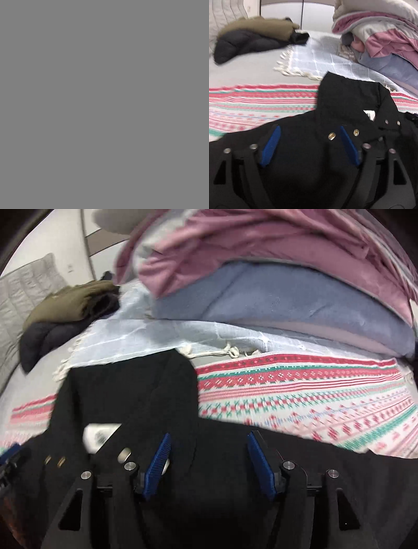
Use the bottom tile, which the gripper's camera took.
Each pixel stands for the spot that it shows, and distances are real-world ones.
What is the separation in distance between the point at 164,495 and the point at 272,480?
0.266 feet

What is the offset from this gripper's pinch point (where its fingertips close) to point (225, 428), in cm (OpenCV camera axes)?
(1.3, -0.1, 1.8)

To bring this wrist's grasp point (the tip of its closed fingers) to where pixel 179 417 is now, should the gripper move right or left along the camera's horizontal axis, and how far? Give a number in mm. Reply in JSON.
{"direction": "left", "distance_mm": 31}

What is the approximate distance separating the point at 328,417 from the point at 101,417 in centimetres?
27.5

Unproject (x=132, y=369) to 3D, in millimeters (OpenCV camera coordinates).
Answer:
(-108, -29, 203)

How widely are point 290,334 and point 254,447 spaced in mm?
231

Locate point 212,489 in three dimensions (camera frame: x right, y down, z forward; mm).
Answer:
(1, 73, 104)

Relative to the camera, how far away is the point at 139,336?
11.04 inches

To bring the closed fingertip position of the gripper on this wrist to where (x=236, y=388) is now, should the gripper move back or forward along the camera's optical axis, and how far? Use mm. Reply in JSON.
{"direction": "forward", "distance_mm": 63}

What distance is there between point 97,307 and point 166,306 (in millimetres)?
359

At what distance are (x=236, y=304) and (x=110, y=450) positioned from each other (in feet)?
0.870

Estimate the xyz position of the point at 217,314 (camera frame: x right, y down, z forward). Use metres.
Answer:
(0.013, -0.125, 0.246)

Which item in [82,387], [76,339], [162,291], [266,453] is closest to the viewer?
[266,453]

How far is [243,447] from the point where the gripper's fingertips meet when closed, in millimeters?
30

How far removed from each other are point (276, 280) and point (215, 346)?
158mm

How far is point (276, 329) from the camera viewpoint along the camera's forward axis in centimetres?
24.8

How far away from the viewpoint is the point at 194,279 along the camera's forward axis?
0.209 m

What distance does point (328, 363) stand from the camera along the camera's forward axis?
8.34 inches

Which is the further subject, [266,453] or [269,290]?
[269,290]

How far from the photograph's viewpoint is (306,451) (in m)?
0.120

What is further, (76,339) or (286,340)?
(76,339)

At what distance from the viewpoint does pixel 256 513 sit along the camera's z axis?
0.086m

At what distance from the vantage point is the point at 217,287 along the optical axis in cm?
22.3

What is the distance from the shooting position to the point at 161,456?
91 mm

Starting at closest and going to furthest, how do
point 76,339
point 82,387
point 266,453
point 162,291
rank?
point 266,453 → point 82,387 → point 162,291 → point 76,339

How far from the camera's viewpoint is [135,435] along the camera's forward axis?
0.138 metres

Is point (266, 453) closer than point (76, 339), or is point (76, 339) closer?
point (266, 453)
